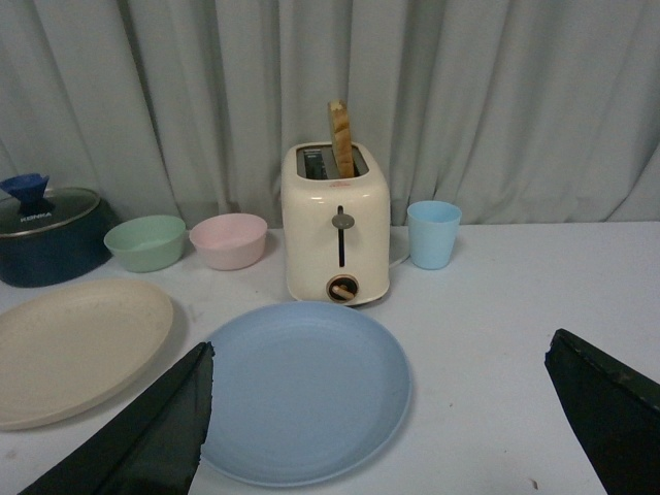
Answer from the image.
distance camera the surface at 436,298
(Unit: cm) Answer: The range from the camera to the surface at 436,298 is 54.8cm.
please estimate depth for the blue plate seen at 300,397
(Unit: cm) Answer: The camera is separated from the blue plate seen at 300,397 by 40.2cm.
Check which of the surface at 361,236 and the surface at 436,114 is farther from the camera. Answer: Depth comparison of the surface at 361,236 and the surface at 436,114: the farther is the surface at 436,114.
Camera-to-beige plate seen at 72,345 range (cm)? Answer: The beige plate seen at 72,345 sits 47.2cm from the camera.
